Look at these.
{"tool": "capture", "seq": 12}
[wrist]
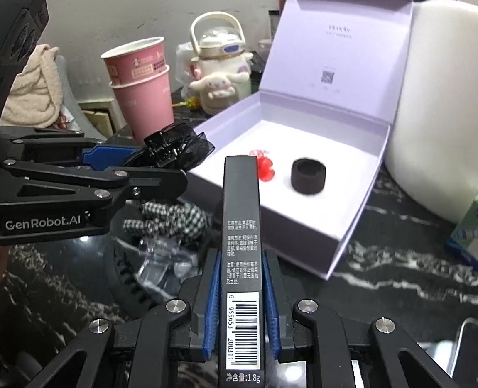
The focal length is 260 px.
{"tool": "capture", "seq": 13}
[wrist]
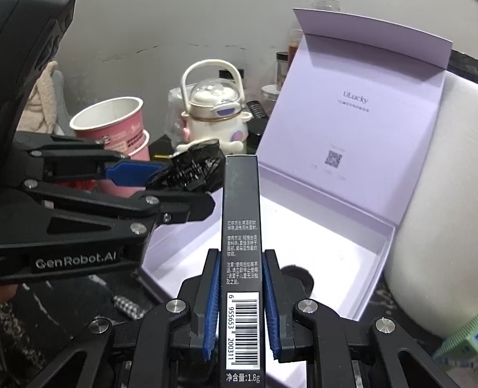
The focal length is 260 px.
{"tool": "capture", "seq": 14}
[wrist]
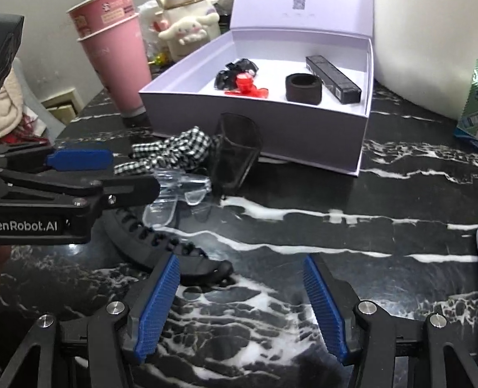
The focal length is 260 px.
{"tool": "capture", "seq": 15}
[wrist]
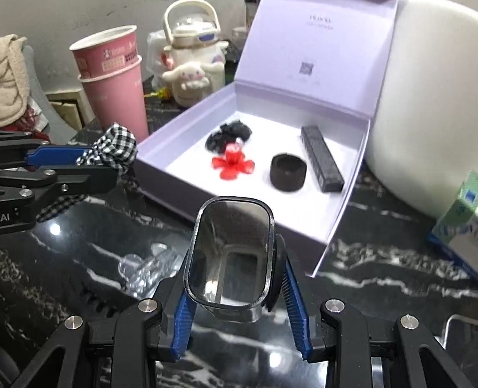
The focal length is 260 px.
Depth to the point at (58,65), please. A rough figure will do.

Estimated at 761 mm.

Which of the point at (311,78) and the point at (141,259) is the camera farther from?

The point at (311,78) is more distant.

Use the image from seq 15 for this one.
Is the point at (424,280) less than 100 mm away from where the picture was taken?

nope

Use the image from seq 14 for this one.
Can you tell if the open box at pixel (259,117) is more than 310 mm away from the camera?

nope

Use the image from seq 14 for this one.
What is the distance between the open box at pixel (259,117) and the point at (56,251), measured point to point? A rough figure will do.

Around 223 mm, point to point.

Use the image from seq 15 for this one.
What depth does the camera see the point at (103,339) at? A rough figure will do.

Maybe 64 mm.

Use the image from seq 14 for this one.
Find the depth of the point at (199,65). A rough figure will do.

About 313 mm.

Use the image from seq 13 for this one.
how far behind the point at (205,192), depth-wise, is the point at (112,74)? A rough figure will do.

The point at (112,74) is farther by 591 mm.

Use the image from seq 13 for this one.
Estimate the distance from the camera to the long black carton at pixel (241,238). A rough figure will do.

That's 113 mm.

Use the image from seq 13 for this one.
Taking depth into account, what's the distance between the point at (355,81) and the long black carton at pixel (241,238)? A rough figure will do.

About 294 mm, straight-line.

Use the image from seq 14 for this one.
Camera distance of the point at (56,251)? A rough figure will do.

Somewhere near 194 mm.

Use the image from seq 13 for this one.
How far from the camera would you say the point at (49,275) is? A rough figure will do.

The point at (49,275) sits about 70 mm away.

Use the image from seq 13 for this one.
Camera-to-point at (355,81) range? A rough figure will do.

294 mm, roughly.

